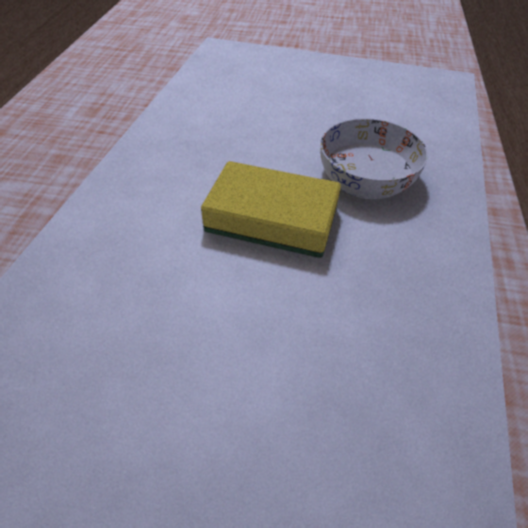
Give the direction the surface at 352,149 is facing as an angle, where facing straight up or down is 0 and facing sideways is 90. 1°
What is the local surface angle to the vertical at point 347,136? 20°
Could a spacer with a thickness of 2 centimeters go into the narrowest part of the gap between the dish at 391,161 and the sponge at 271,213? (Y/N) N
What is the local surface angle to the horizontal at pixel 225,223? 90°
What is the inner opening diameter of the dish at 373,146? 9 centimeters
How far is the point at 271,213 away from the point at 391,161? 16 centimeters
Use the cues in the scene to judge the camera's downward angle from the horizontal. 49°
